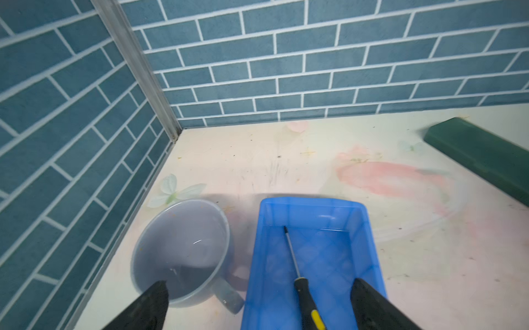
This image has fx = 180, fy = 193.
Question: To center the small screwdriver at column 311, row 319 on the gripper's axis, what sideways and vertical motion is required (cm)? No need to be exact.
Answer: 5 centimetres to the right, 13 centimetres down

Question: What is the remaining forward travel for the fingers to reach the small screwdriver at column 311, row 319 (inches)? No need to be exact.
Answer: roughly 2 inches

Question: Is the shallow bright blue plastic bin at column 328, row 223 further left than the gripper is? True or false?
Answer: false

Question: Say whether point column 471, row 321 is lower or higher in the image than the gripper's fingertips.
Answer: lower

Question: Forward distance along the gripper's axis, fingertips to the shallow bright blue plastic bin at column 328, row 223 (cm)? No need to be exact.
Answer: roughly 15 centimetres

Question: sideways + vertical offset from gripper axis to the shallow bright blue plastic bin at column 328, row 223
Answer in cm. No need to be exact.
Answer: 10 centimetres to the right, 10 centimetres down

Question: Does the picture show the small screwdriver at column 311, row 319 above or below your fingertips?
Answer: below

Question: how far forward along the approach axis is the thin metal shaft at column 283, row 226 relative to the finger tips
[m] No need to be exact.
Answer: roughly 0.16 metres

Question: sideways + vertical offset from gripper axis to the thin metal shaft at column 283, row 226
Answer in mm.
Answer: 37 millimetres to the right, 112 millimetres down

